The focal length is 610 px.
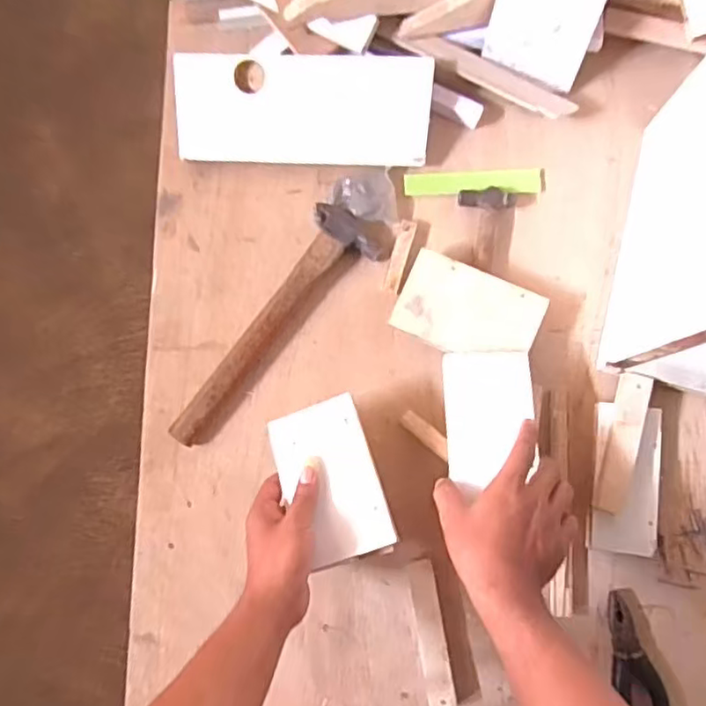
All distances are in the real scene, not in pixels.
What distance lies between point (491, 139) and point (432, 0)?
0.523 feet

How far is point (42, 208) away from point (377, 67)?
3.454 ft

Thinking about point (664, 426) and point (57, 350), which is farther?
point (57, 350)

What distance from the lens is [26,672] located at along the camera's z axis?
127.8cm

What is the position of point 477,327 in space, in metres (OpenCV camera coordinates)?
(0.132, -0.027, 0.645)

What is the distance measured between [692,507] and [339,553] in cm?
36.9

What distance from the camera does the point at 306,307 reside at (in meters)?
0.677

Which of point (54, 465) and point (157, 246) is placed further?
point (54, 465)

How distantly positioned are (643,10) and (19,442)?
1368 millimetres

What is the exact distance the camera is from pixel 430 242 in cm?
70.0

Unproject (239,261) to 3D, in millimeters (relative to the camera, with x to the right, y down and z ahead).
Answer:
(-129, -103, 692)

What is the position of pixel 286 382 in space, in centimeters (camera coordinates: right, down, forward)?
(-7.3, 3.3, 67.3)

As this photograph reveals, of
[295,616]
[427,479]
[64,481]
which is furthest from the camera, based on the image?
[64,481]

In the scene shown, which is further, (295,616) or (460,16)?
(460,16)

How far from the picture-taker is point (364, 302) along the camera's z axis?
0.674 metres

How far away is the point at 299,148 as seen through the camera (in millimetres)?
699

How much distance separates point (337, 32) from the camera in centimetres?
66.1

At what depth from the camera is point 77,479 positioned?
134.3cm

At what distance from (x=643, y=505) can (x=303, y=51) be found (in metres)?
0.604

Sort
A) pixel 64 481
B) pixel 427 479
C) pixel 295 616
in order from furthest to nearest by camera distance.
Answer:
pixel 64 481 → pixel 427 479 → pixel 295 616

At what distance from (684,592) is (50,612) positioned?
1235 mm

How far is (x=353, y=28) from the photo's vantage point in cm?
65.6

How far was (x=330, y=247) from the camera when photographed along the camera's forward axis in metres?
0.669
